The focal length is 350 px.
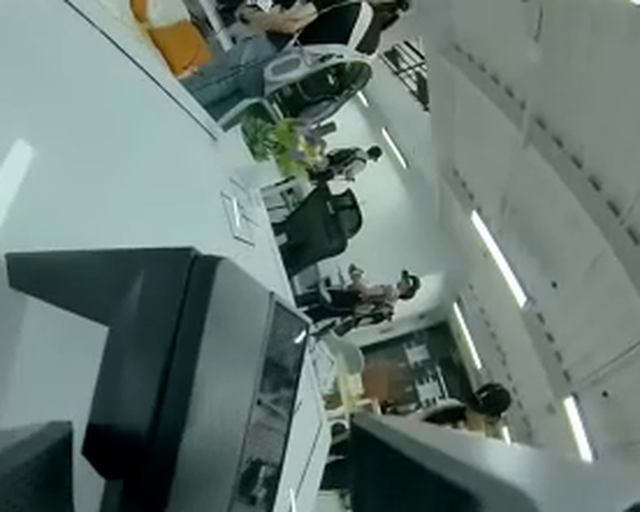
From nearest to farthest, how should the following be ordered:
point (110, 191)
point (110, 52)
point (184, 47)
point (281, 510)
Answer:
point (110, 191), point (110, 52), point (281, 510), point (184, 47)

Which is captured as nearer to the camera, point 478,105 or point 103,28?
point 103,28

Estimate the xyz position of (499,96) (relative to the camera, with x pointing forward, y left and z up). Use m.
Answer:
(3.154, -1.743, 1.463)

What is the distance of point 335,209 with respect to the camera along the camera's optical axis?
82.81 inches

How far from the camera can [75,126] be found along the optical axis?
0.181 m

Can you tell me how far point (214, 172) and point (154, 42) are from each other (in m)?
2.358

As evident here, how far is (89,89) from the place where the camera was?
0.207 meters

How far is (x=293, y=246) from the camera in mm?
2179

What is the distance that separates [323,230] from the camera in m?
2.108

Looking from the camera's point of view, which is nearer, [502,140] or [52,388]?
[52,388]

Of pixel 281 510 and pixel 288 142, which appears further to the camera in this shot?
pixel 288 142

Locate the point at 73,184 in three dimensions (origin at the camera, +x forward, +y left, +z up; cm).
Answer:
(16.7, 14.0, 4.3)

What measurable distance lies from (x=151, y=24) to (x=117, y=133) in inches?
97.14

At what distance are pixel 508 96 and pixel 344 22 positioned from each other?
2.520 meters

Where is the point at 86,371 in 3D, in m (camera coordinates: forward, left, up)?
(0.138, 0.109, -0.058)

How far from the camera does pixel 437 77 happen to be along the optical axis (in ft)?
13.031

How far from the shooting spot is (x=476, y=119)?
3955 mm

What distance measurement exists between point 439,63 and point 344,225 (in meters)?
2.952

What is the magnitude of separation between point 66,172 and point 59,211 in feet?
0.096

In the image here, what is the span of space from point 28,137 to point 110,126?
9.4cm

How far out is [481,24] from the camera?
300.3cm

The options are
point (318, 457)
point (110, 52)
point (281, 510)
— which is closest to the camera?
point (110, 52)

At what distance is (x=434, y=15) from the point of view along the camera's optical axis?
340.9 cm
